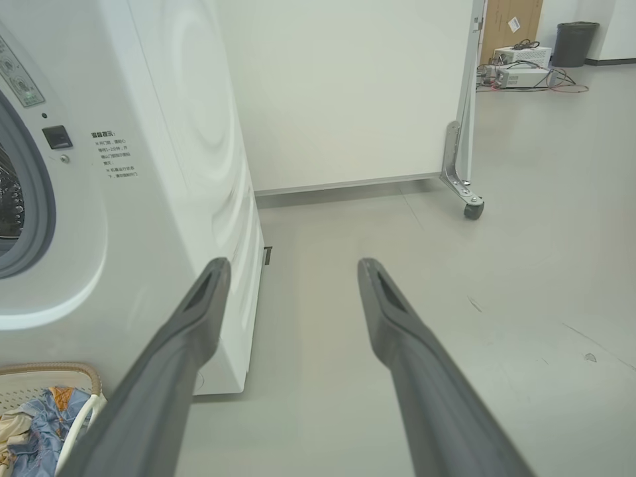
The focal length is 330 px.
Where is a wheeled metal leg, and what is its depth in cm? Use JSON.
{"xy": [474, 207], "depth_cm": 88.0}
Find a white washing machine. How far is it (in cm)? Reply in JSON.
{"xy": [56, 197], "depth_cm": 35.1}
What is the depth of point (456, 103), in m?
0.87
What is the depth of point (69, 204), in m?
0.35
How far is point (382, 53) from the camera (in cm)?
80.3
